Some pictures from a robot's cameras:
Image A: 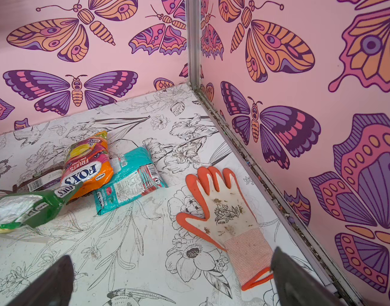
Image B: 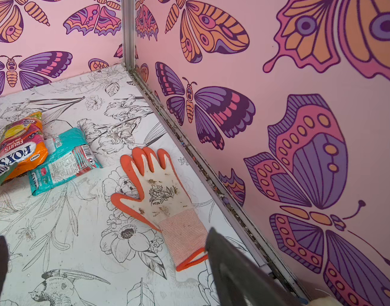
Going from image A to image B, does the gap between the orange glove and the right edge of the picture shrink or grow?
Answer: grow
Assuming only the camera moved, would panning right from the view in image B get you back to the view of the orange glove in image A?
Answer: no
